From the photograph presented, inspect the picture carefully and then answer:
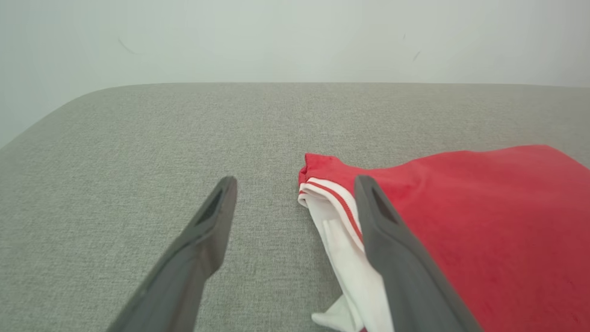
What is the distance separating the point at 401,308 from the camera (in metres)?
0.069

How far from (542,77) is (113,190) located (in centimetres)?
81.9

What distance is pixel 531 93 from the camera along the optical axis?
1.344 ft

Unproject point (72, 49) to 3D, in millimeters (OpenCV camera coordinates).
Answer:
(-456, -239, 584)

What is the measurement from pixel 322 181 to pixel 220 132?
150mm

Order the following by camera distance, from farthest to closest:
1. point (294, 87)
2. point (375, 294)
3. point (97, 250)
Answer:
point (294, 87) > point (97, 250) > point (375, 294)

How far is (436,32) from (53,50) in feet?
2.556

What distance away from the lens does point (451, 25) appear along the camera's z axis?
1.867ft

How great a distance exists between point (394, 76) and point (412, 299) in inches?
24.61

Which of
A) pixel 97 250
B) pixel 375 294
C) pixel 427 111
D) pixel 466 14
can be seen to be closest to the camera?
pixel 375 294

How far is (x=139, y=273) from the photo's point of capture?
0.178 meters

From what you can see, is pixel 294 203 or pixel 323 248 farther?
pixel 294 203

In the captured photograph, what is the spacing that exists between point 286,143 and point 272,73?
0.378 m

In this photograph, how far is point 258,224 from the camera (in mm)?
206

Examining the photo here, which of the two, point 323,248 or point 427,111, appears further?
point 427,111

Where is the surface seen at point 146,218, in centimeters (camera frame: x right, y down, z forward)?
(-10.9, 3.9, 21.0)

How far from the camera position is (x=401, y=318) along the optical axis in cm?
6.8

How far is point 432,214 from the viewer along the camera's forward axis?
7.11 inches

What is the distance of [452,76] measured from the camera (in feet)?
2.034

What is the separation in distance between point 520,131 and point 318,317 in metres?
0.298

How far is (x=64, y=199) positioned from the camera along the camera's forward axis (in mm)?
230

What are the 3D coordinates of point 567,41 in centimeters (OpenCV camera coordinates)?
(56.2, -25.7, 58.2)

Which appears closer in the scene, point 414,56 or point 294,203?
point 294,203
